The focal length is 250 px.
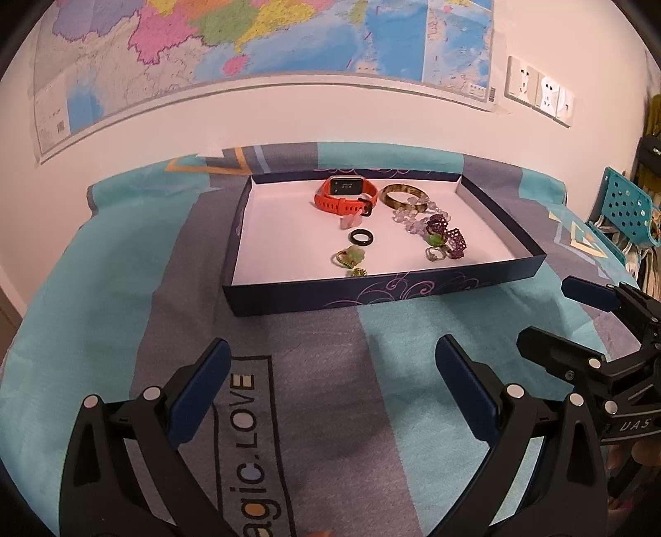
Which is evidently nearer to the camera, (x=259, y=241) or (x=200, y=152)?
(x=259, y=241)

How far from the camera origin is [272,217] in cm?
26.5

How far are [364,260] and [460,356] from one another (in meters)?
0.145

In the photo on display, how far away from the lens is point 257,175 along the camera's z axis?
0.287 metres

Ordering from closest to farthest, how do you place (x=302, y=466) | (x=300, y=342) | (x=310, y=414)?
(x=302, y=466) → (x=310, y=414) → (x=300, y=342)

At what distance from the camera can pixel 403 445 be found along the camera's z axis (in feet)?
0.364

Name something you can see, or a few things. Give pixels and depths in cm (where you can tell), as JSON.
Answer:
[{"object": "black ring", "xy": [361, 237]}, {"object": "map", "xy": [247, 41]}, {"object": "green-stone ring", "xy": [351, 256]}, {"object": "purple bead bracelet", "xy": [448, 235]}, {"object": "shallow navy tray", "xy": [372, 289], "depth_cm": 17.3}, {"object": "teal perforated chair", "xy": [628, 210]}]

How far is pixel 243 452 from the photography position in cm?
10.3

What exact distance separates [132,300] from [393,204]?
29.1 cm

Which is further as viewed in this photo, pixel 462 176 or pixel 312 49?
pixel 462 176

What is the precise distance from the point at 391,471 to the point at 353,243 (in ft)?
0.619

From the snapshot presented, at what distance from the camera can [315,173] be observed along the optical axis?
298mm

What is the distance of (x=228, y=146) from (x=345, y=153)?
179 millimetres

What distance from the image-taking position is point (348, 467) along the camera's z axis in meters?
0.102

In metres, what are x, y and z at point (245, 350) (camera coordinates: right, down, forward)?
(-0.057, 0.055, 0.153)

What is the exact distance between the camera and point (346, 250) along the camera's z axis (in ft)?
0.697

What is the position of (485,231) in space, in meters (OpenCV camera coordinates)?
(0.187, -0.043, 0.269)

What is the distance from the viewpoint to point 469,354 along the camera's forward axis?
154mm
